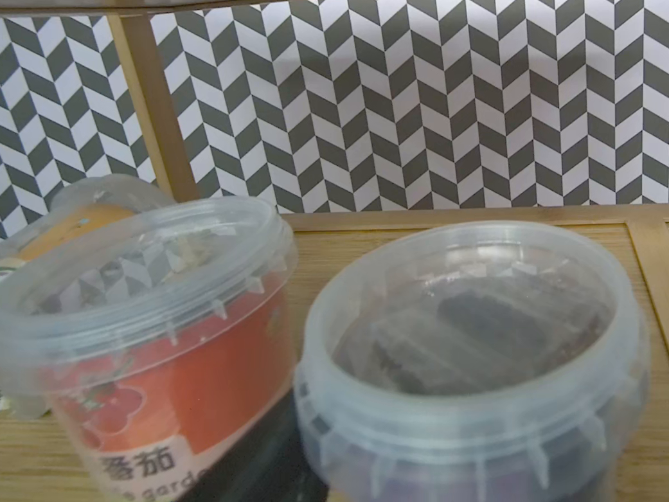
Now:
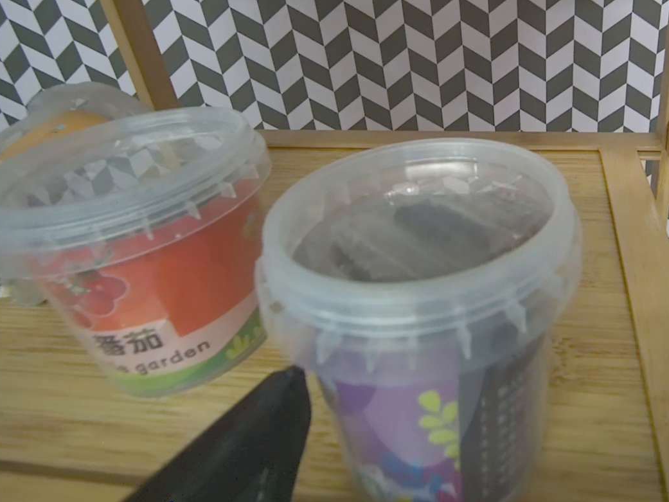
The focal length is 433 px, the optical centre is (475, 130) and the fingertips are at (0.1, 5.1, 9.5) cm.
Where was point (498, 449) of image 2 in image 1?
out of view
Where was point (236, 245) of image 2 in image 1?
[260, 346]
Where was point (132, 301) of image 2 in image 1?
[147, 415]
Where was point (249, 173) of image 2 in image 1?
[277, 265]
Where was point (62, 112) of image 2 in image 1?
[85, 205]
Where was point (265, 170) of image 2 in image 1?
[292, 261]
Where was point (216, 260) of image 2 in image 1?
[236, 363]
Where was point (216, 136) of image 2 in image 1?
[240, 226]
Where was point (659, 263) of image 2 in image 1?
out of view
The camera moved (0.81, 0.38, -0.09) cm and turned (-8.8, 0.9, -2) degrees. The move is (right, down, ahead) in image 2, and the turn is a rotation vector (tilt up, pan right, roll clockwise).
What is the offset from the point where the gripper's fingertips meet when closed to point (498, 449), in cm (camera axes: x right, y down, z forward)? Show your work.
Match in image 1: out of view, so can't triangulate
Depth ≈ 9.5 cm
Right of the camera ≈ 0.5 cm
Down from the camera ≈ 6.6 cm
From the fingertips = (right, down, depth) − fingertips = (0.5, 6.6, 9.5) − (0.1, 5.1, 9.5) = (0.4, 1.5, 0.0) cm
Between the fingers? maybe
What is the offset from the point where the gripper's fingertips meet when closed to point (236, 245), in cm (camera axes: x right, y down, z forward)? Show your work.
Match in image 1: (260, 346)
Lens distortion: small
Without the rotation = (260, 346) rotated by (8.8, -0.9, 2) degrees = (259, 262)
Parallax in x = 259 − 236 = 23 px
Pixels from centre = 259 − 475 = -216 px
Depth = (focal length × move right − pixels from centre × move ahead) ÷ parallax = (433 × 0.81 − (-216) × (-0.09)) ÷ 23 = (350.73 − 19.44) ÷ 23 = 331.29 ÷ 23 = 14.4 cm
Right of the camera ≈ -8.0 cm
Down from the camera ≈ 3.6 cm
From the fingertips = (right, down, depth) − fingertips = (-8.0, 3.6, 14.4) − (0.1, 5.1, 9.5) = (-8.1, -1.5, 4.9) cm
Between the fingers? no
